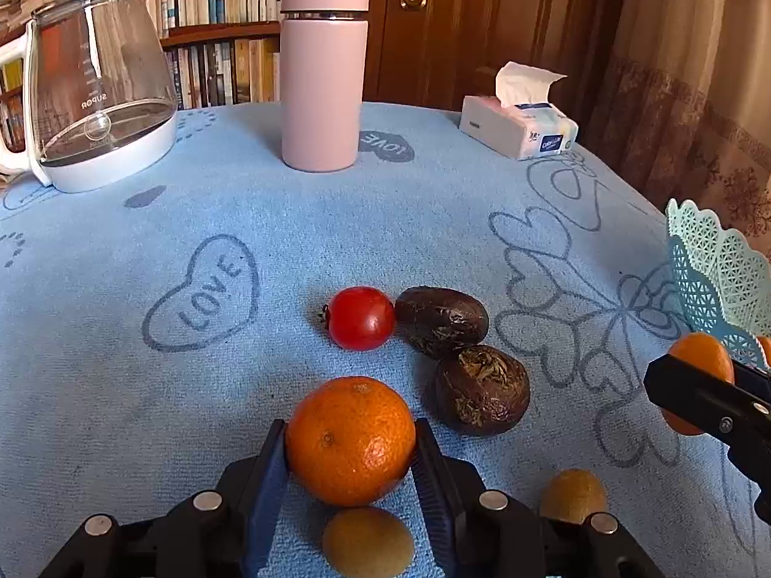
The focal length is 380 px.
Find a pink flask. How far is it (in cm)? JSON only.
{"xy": [324, 27], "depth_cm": 19.5}
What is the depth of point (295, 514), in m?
0.119
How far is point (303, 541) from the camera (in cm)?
11.3
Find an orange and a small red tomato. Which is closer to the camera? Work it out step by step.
Orange: pixel (352, 432), depth: about 10.2 cm
Small red tomato: pixel (359, 316), depth: about 15.5 cm
Comparison: 10.2 < 15.5
Closer: orange
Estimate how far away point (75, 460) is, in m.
0.118
